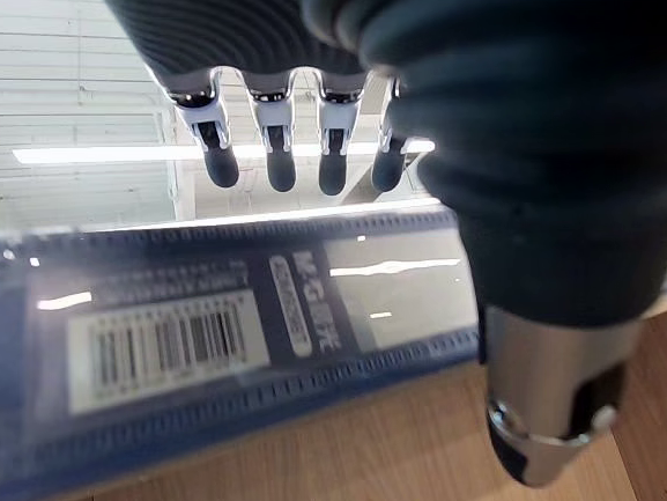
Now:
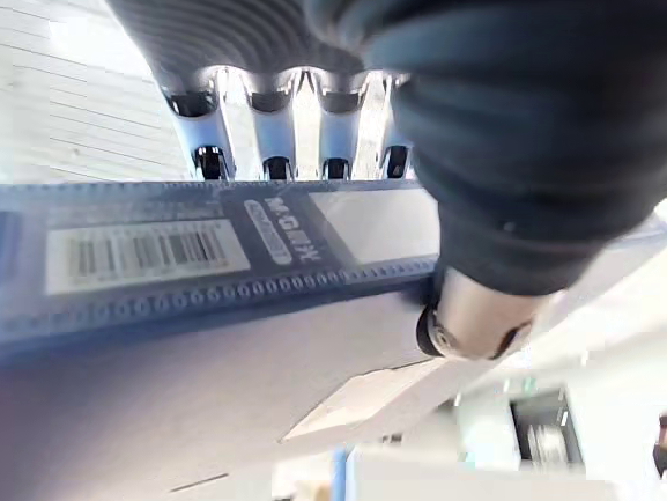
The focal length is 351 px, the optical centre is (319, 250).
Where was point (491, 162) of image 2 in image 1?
on the gripper
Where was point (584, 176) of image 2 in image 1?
on the gripper
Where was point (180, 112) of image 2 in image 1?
on the gripper
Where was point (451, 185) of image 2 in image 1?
on the gripper
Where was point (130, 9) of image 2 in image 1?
on the gripper
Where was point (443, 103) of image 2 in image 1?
on the gripper
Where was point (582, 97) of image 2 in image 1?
on the gripper
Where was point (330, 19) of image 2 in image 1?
on the gripper
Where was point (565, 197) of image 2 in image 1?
on the gripper
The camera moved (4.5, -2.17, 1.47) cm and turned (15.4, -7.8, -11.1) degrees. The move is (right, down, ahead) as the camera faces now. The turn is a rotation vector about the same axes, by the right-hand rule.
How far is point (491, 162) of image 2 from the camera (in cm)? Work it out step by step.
Same point in image 1: it moves with the camera, so can't triangulate
Estimated depth ≈ 5.5 cm
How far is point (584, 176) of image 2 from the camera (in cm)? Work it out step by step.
Same point in image 1: it moves with the camera, so can't triangulate
Estimated depth ≈ 5.3 cm
